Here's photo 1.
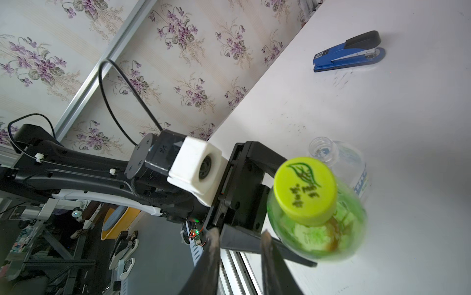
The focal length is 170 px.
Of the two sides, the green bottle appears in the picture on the right.
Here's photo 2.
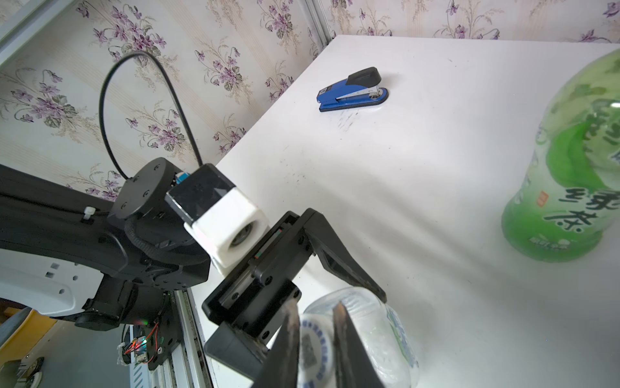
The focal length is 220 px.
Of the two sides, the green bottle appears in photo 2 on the right.
